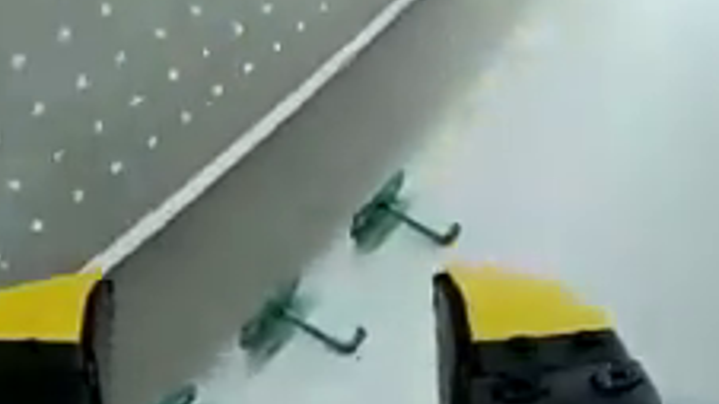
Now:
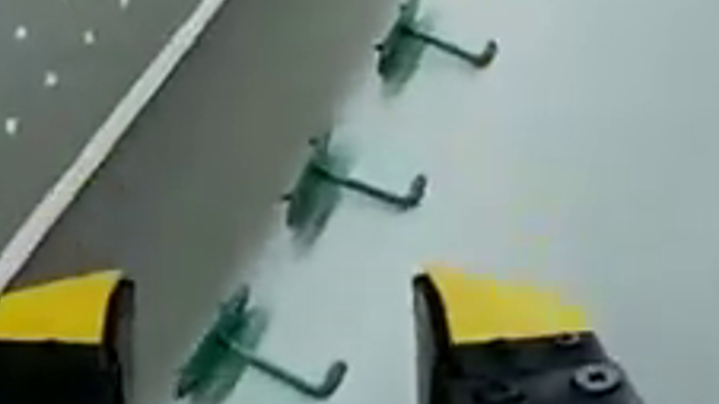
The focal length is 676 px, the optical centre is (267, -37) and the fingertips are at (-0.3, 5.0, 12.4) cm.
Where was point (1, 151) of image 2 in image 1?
out of view
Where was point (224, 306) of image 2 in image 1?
[171, 397]
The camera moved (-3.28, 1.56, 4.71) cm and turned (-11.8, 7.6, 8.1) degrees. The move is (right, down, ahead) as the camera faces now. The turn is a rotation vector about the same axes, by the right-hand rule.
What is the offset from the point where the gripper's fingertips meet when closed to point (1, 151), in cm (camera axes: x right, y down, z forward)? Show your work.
Same point in image 1: out of view, so can't triangulate
Estimated depth ≈ 23.4 cm
Right of the camera ≈ -10.0 cm
Down from the camera ≈ 7.1 cm
Offset = (right, down, depth) − fingertips = (-10.0, 7.1, 23.4) − (-0.3, 5.0, 12.4) = (-9.7, 2.1, 11.0) cm
Is that point where the fingertips would close? no
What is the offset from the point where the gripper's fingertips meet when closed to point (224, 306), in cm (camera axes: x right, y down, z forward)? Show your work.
Same point in image 1: (171, 397)
Lens distortion: noticeable, but triangulation still works here
Corrected for the turn = (171, 397) rotated by (11.8, -7.6, -8.1) degrees = (141, 242)
Parallax in x = 141 − 224 = -83 px
Pixels from centre = 141 − 267 = -126 px
Depth = (focal length × move right − pixels from centre × move ahead) ÷ parallax = (676 × (-3.28) − (-126) × 4.71) ÷ (-83) = (-2217.28 − (-593.46)) ÷ (-83) = -1623.82 ÷ (-83) = 19.6 cm
Right of the camera ≈ -1.4 cm
Down from the camera ≈ 11.0 cm
Offset = (right, down, depth) − fingertips = (-1.4, 11.0, 19.6) − (-0.3, 5.0, 12.4) = (-1.1, 6.0, 7.2) cm
Is that point where the fingertips would close? no
